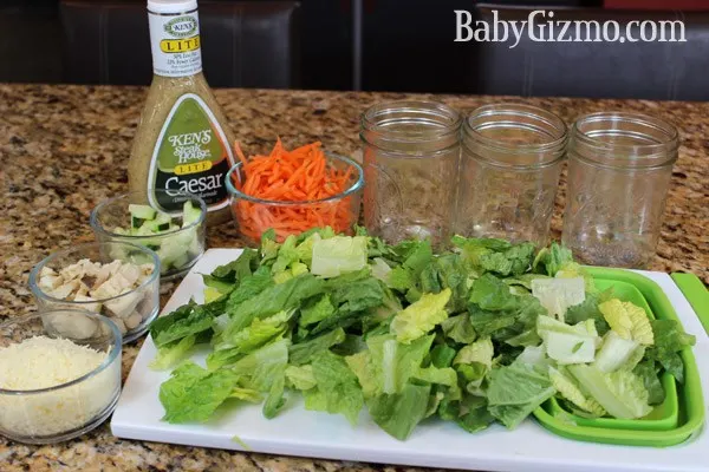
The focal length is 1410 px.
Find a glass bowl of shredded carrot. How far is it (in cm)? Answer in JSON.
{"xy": [294, 191], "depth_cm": 110.5}
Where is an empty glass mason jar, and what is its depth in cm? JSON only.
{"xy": [617, 187], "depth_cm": 107.9}
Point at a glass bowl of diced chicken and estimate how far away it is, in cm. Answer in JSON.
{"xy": [102, 283], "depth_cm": 101.2}
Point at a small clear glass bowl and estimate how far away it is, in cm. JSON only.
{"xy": [296, 210], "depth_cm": 108.5}
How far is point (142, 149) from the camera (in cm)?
111.1
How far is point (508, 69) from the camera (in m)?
1.447
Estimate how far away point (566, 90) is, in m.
1.458
